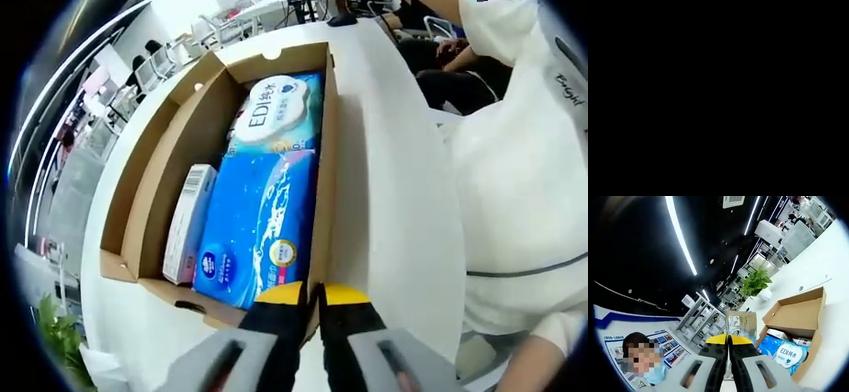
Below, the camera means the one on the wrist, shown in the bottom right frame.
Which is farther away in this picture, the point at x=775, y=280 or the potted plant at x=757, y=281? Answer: The point at x=775, y=280 is more distant.
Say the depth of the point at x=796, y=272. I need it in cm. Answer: The camera is 54.4 cm from the point at x=796, y=272.
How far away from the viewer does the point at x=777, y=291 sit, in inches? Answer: 29.1 in, roughly.
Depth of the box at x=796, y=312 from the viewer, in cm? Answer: That's 25.7 cm.
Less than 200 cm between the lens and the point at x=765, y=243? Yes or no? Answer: No.
